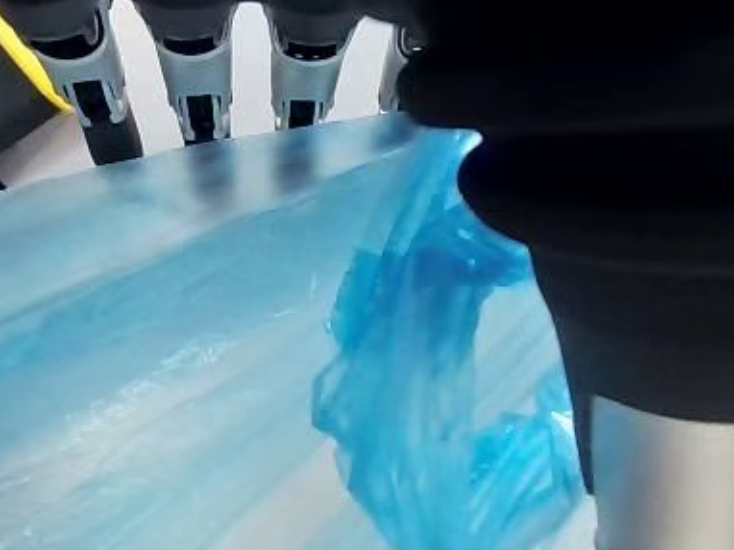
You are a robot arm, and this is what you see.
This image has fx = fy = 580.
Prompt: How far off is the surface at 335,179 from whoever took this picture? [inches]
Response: About 3.9 in

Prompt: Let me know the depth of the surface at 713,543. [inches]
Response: About 2.9 in

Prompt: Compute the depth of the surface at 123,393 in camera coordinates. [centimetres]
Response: About 10.9 cm

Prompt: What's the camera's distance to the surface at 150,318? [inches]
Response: About 4.1 in

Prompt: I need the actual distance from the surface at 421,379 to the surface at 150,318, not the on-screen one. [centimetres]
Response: About 5.2 cm

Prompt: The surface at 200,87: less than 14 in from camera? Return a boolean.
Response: True

